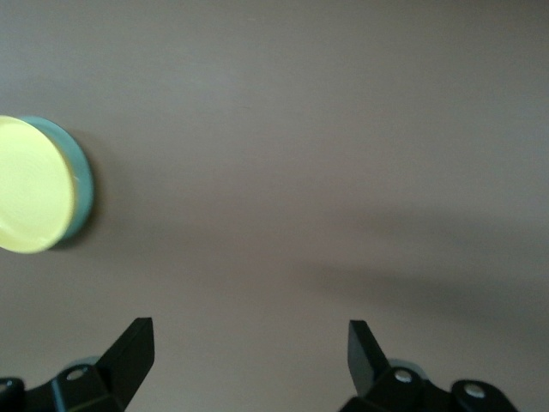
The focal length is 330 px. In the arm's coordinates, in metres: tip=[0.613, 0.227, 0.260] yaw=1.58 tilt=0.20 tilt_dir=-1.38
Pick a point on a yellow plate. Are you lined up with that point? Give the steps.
Yellow plate: at (37, 184)
Going straight down, the gripper lands at: (307, 222)
Offset right in the picture ≈ -0.371 m
Offset up in the picture ≈ 0.050 m
Picture right, in the arm's axes = (cos(yaw), sin(yaw)) = (cos(1.58), sin(1.58)) = (-0.009, 1.000)
Picture up, in the arm's axes = (-sin(yaw), cos(yaw)) = (-1.000, -0.009)
Move = offset right × picture right + offset up × picture up = -0.371 × (-0.009, 1.000) + 0.050 × (-1.000, -0.009) = (-0.047, -0.371) m
New position = tip + move = (0.613, 0.227) + (-0.047, -0.371) = (0.566, -0.144) m
Distance to move = √((-0.047)² + (-0.371)²) = 0.374 m
Lined up (within 0.02 m)? 0.374 ≥ 0.02, so no
